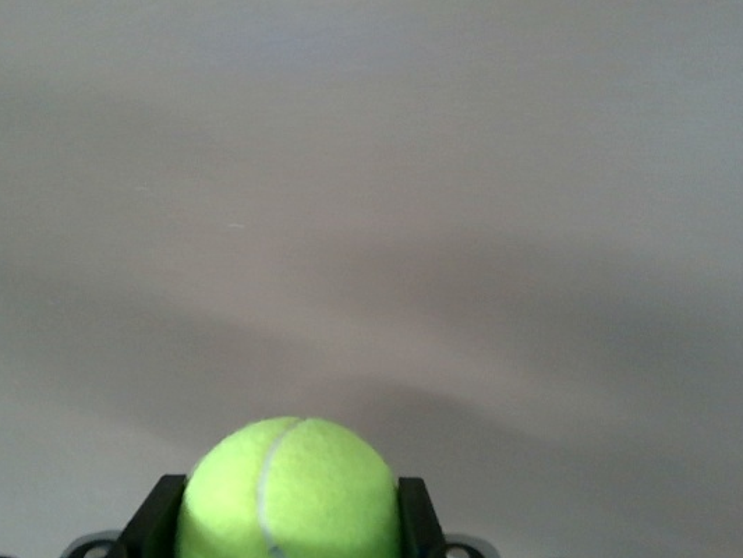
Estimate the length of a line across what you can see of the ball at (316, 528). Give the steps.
Physical size ≈ 5.5 cm
Edges: (177, 528), (399, 528)
Size in pixels = 399 - 177 = 222 px
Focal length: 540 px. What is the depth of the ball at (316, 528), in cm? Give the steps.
Depth = focal length * physical size / size in pixels = 540 * 5.5 / 222 = 13.4 cm
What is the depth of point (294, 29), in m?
0.177
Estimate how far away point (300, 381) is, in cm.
21.9
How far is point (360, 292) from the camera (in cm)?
20.4
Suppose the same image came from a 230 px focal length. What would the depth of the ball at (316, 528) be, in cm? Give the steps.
Depth = focal length * physical size / size in pixels = 230 * 5.5 / 222 = 5.7 cm
